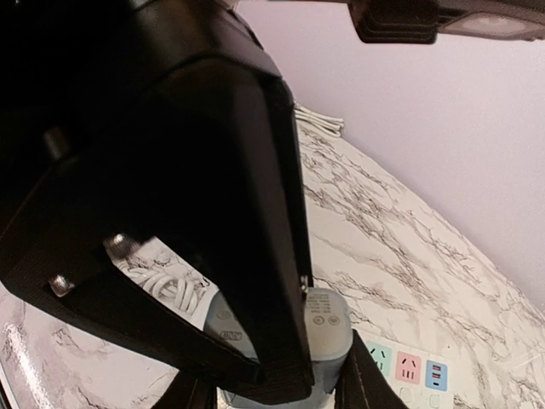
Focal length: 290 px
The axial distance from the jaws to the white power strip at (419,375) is 8 centimeters.
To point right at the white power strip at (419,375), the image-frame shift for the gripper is down.
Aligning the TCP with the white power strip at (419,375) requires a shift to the right.
